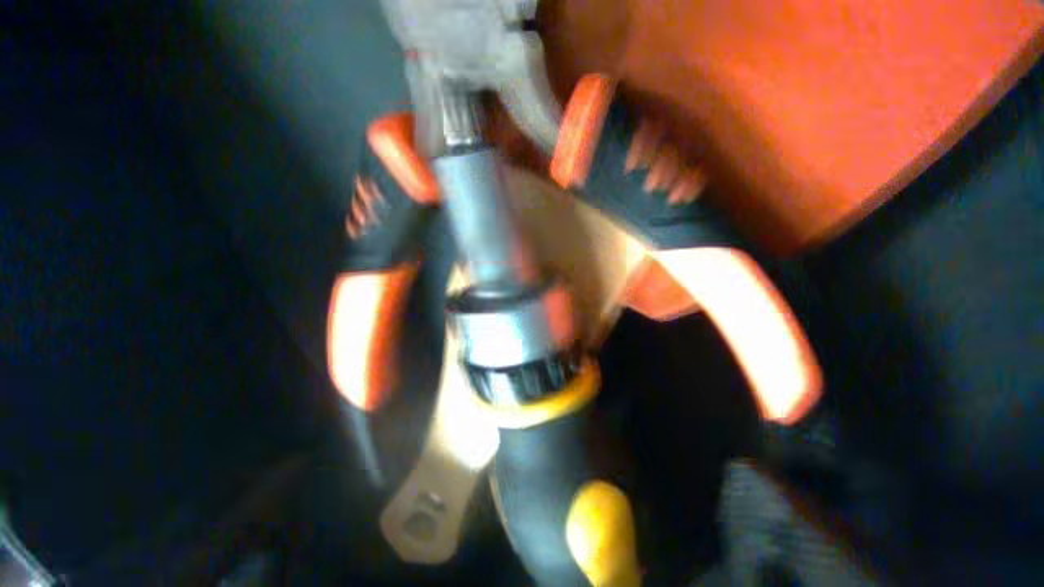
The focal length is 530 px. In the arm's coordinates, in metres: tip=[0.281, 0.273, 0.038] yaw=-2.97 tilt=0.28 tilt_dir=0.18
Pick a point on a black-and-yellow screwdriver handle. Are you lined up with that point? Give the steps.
Black-and-yellow screwdriver handle: at (547, 473)
Spot straight below the gripper: (527, 457)
Offset right in the picture ≈ 0.004 m
Offset up in the picture ≈ -0.003 m
Picture right, in the arm's axes = (cos(yaw), sin(yaw)) = (cos(-2.97), sin(-2.97)) = (-0.985, -0.171)
Picture up, in the arm's axes = (-sin(yaw), cos(yaw)) = (0.171, -0.985)
Move = offset right · picture right + offset up · picture up = 0.004 · (-0.985, -0.171) + (-0.003) · (0.171, -0.985) = (-0.004, 0.002) m
New position = tip + move = (0.281, 0.273) + (-0.004, 0.002) = (0.277, 0.275) m
Distance to move = √((-0.004)² + 0.002²) = 0.004 m
Lined up (within 0.02 m)? 0.004 < 0.02, so yes
